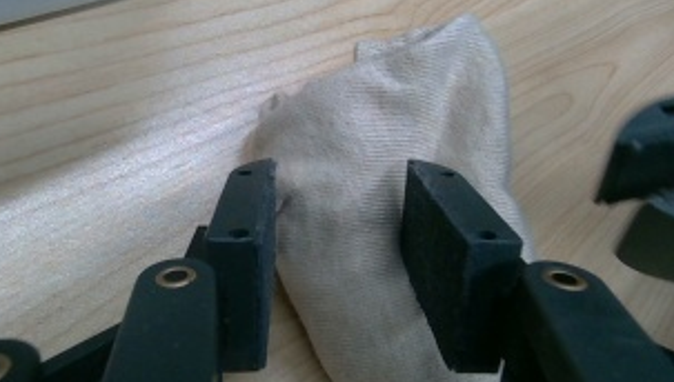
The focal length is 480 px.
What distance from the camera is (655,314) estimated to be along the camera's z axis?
0.181 m

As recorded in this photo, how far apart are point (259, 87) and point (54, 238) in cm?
7.0

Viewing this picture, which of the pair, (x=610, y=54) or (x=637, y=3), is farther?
(x=637, y=3)

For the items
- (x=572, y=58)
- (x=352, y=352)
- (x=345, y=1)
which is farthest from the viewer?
(x=572, y=58)

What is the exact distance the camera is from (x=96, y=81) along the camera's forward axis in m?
0.120

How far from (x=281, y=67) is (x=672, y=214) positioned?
10.6cm

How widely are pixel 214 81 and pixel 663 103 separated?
106mm

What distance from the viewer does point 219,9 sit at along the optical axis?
0.148 m

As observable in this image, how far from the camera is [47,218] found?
102mm

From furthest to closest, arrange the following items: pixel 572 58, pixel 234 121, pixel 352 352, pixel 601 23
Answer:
pixel 601 23
pixel 572 58
pixel 234 121
pixel 352 352

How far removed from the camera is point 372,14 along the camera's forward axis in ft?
0.590

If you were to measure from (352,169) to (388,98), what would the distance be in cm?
1.6

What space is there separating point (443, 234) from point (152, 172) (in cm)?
7.6

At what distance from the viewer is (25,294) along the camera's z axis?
0.310ft

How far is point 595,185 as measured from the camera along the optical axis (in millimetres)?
196

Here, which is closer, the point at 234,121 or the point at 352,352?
the point at 352,352

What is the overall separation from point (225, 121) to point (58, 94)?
0.140ft

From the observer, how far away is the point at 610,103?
0.227m

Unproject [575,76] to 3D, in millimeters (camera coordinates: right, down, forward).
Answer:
(106, -51, 223)

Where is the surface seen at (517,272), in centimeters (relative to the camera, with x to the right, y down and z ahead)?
(2.4, 1.1, 6.9)

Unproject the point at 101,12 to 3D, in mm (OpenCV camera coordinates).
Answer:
(-66, -50, 129)

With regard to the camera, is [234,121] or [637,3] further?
[637,3]

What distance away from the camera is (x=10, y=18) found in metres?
0.111
